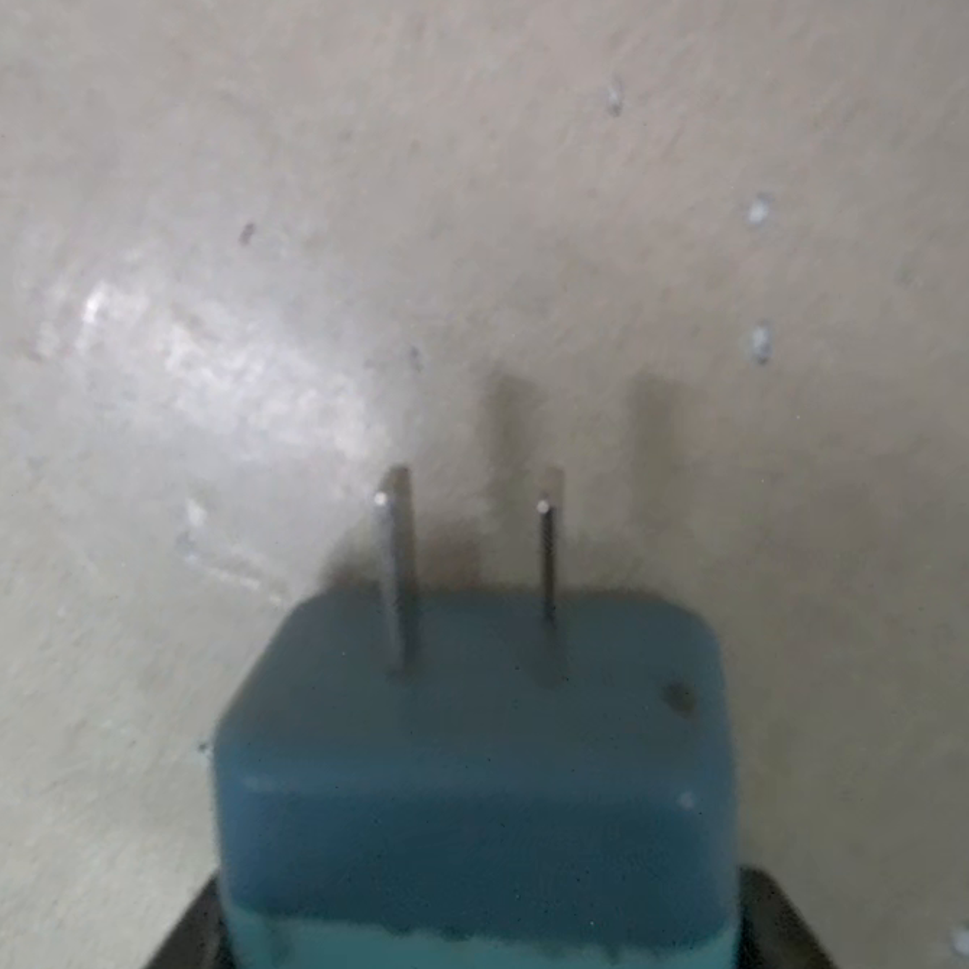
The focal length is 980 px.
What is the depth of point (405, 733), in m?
0.075
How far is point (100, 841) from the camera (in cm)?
11.1
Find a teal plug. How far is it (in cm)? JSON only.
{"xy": [475, 749], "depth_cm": 7.3}
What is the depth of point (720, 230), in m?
0.084
